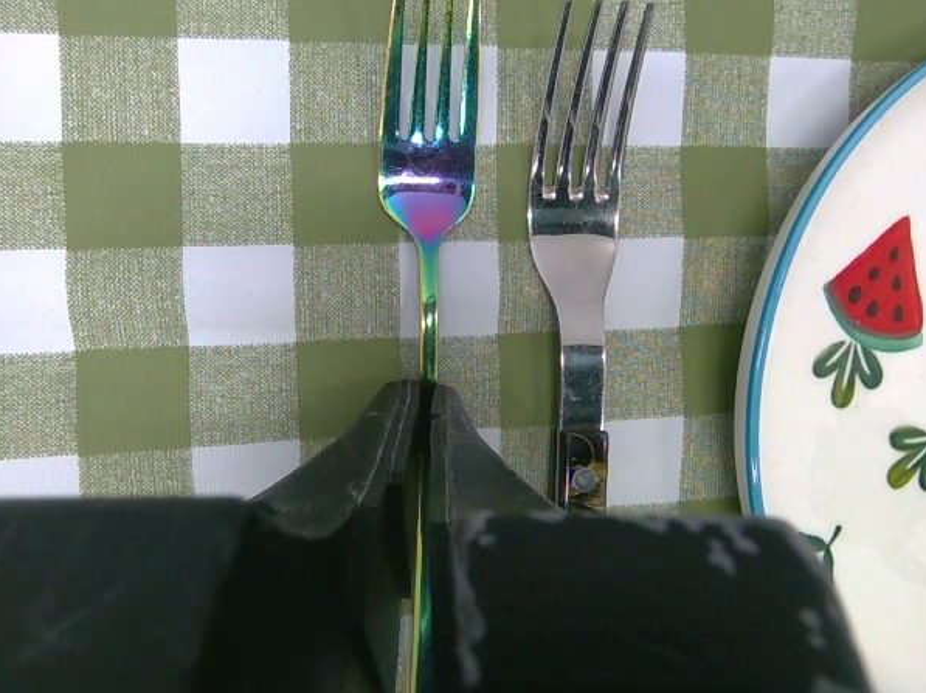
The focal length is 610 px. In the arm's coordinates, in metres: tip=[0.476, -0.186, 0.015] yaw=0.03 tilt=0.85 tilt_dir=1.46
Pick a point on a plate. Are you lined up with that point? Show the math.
Plate: at (858, 352)
Where the gripper would land if lowered vertically: (425, 391)
Error right in the image ≈ 0.117 m
Error up in the image ≈ 0.009 m
Image right, in the arm's axes = (cos(yaw), sin(yaw)) = (cos(0.03), sin(0.03)) = (1.000, 0.030)
Image up, in the arm's axes = (-sin(yaw), cos(yaw)) = (-0.030, 1.000)
Move = error right × image right + error up × image up = 0.117 × (1.000, 0.030) + 0.009 × (-0.030, 1.000) = (0.117, 0.013) m
Target = tip + move = (0.476, -0.186) + (0.117, 0.013) = (0.593, -0.173) m
Distance to move = √(0.117² + 0.013²) = 0.118 m
Lined up (within 0.02 m)? 0.118 ≥ 0.02, so no
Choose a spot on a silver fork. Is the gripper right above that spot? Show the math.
Silver fork: at (579, 244)
Where the gripper would land if lowered vertically: (425, 391)
Error right in the image ≈ 0.039 m
Error up in the image ≈ 0.038 m
Image right, in the arm's axes = (cos(yaw), sin(yaw)) = (cos(0.03), sin(0.03)) = (1.000, 0.030)
Image up, in the arm's axes = (-sin(yaw), cos(yaw)) = (-0.030, 1.000)
Move = error right × image right + error up × image up = 0.039 × (1.000, 0.030) + 0.038 × (-0.030, 1.000) = (0.038, 0.039) m
Target = tip + move = (0.476, -0.186) + (0.038, 0.039) = (0.514, -0.147) m
Distance to move = √(0.038² + 0.039²) = 0.054 m
Lined up (within 0.02 m)? 0.054 ≥ 0.02, so no
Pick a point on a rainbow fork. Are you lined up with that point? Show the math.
Rainbow fork: at (428, 182)
Where the gripper would land if lowered vertically: (425, 391)
Error right in the image ≈ 0.001 m
Error up in the image ≈ 0.051 m
Image right, in the arm's axes = (cos(yaw), sin(yaw)) = (cos(0.03), sin(0.03)) = (1.000, 0.030)
Image up, in the arm's axes = (-sin(yaw), cos(yaw)) = (-0.030, 1.000)
Move = error right × image right + error up × image up = 0.001 × (1.000, 0.030) + 0.051 × (-0.030, 1.000) = (-0.001, 0.051) m
Target = tip + move = (0.476, -0.186) + (-0.001, 0.051) = (0.475, -0.135) m
Distance to move = √((-0.001)² + 0.051²) = 0.051 m
Lined up (within 0.02 m)? 0.051 ≥ 0.02, so no
